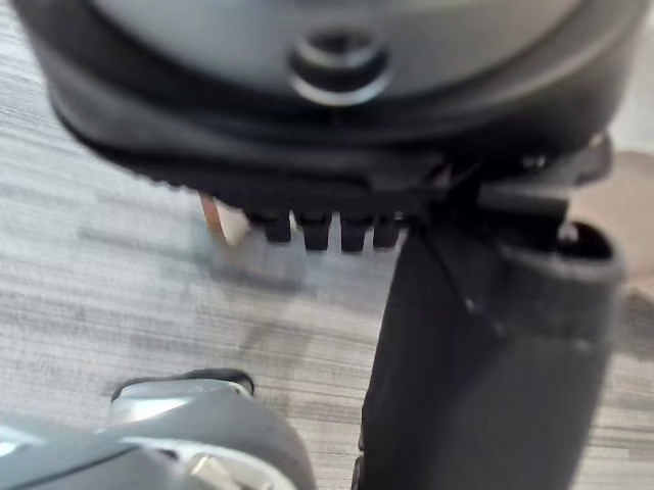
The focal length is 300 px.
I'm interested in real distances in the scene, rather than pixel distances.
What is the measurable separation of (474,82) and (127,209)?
2.056 ft

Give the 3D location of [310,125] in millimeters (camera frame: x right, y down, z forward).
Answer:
(-4, -20, 44)

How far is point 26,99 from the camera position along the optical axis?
1.674 feet

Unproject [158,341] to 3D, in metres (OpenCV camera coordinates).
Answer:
(-0.305, 0.135, 0.512)

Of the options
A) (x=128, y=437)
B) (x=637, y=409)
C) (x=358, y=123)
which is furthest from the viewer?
(x=637, y=409)

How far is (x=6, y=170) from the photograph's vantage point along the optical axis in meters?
0.487

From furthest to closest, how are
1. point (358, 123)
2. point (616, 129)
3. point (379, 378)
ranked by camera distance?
point (616, 129) > point (379, 378) > point (358, 123)

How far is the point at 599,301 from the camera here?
1.67 inches

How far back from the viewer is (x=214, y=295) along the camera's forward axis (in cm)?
54.5

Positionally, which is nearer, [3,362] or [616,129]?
[616,129]

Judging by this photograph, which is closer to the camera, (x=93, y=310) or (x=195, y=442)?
(x=195, y=442)

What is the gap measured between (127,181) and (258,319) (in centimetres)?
33.4

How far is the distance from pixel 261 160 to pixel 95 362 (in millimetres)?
603

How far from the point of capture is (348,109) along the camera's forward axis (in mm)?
43

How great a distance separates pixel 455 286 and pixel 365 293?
22.56 inches

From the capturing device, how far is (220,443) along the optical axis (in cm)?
14.2

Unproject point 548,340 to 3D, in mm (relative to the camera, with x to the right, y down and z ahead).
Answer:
(29, 11, 42)

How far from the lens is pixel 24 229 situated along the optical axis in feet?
1.587

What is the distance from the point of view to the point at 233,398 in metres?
0.221

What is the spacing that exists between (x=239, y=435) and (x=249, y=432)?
1.2cm

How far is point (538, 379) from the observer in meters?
0.043

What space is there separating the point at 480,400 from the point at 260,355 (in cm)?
54.9
